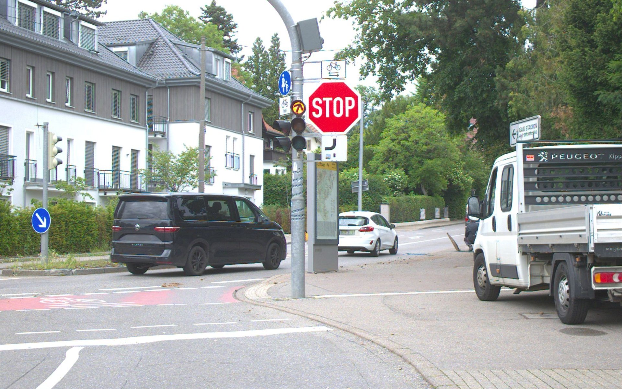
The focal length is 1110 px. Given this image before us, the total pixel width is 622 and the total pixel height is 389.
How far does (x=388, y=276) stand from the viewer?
72.3 ft

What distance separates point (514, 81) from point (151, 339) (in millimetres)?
15051

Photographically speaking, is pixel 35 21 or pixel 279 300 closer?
pixel 279 300

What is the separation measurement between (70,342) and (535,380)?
5220mm

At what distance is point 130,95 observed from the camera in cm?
5999

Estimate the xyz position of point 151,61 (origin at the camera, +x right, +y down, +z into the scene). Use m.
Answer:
(-10.00, -8.13, 70.27)

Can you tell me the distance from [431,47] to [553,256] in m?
16.2

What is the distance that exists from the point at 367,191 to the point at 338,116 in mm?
55177

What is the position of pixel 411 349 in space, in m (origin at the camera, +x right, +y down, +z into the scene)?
(1.00, 1.54, 10.84)

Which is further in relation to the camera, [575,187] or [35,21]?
[35,21]

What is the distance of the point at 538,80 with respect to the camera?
886 inches

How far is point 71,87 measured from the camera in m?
54.0

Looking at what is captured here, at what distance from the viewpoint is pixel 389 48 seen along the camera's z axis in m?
29.5

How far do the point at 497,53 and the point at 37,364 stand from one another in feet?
67.5

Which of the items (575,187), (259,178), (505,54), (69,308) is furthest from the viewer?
(259,178)

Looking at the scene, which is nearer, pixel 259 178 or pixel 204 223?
pixel 204 223

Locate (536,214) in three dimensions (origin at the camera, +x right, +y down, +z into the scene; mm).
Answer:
(2885, 302, 14093)

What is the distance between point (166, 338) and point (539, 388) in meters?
5.00

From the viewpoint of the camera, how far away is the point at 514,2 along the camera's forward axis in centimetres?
2580

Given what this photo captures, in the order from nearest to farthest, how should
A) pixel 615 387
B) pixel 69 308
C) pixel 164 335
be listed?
pixel 615 387, pixel 164 335, pixel 69 308

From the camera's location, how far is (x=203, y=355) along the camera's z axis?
10.5 meters

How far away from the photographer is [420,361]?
991 cm

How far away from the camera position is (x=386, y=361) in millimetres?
9978
